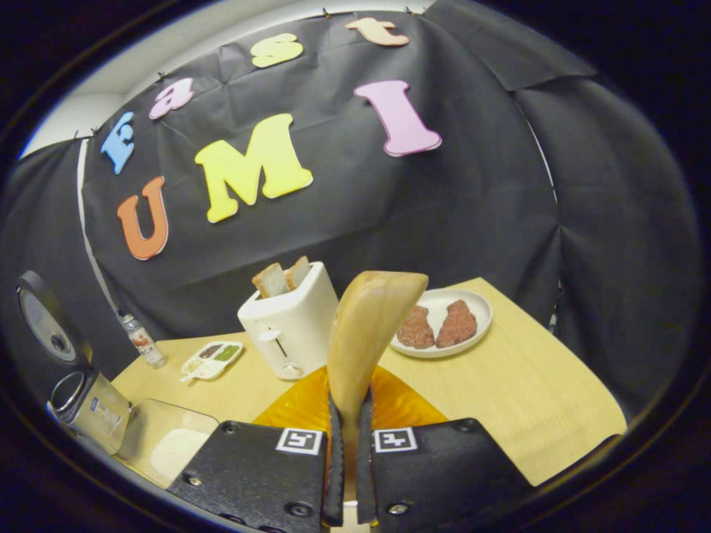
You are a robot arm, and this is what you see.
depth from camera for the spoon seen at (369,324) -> 8.7 centimeters or so.
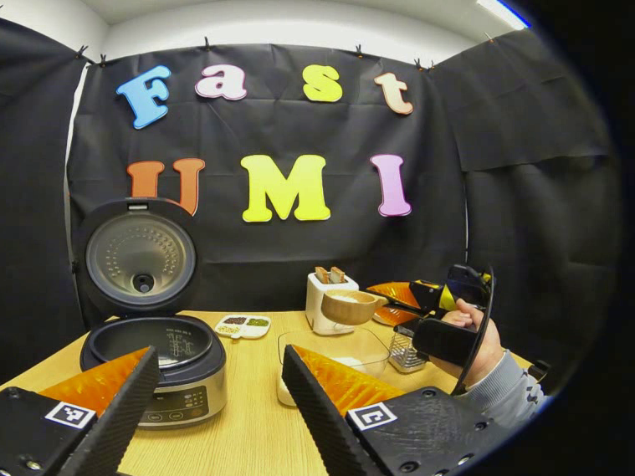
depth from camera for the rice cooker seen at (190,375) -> 26.6 centimeters or so.
